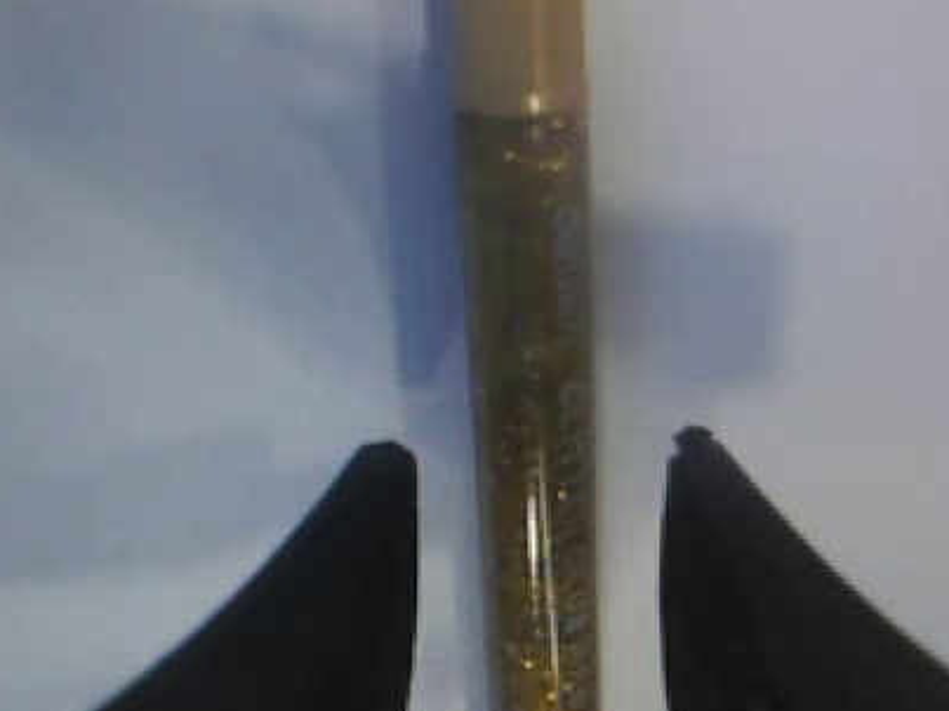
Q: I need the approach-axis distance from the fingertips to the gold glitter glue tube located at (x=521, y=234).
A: 0.012 m
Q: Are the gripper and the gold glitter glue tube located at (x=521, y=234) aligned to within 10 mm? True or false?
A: false
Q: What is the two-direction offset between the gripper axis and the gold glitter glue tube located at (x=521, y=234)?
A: left 0.002 m, up 0.028 m
